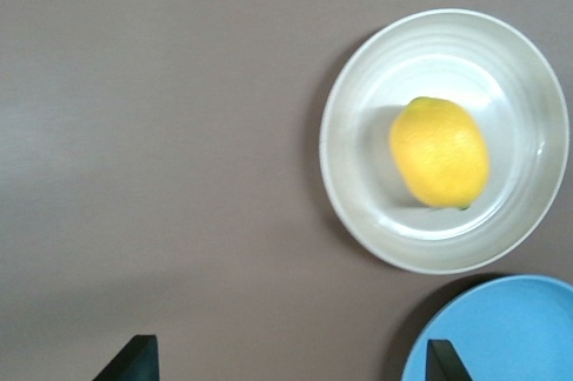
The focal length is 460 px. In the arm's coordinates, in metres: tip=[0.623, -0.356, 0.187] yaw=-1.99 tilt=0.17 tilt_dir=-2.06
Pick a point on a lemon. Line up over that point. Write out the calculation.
Lemon: at (439, 148)
Spot straight below the gripper: (265, 245)
Error right in the image ≈ 0.113 m
Error up in the image ≈ 0.073 m
Image right, in the arm's axes = (cos(yaw), sin(yaw)) = (cos(-1.99), sin(-1.99)) = (-0.407, -0.913)
Image up, in the arm's axes = (-sin(yaw), cos(yaw)) = (0.913, -0.407)
Move = error right × image right + error up × image up = 0.113 × (-0.407, -0.913) + 0.073 × (0.913, -0.407) = (0.021, -0.133) m
Target = tip + move = (0.623, -0.356) + (0.021, -0.133) = (0.644, -0.489) m
Distance to move = √(0.021² + (-0.133)²) = 0.135 m
Lined up already (within 0.02 m)? 0.135 ≥ 0.02, so no
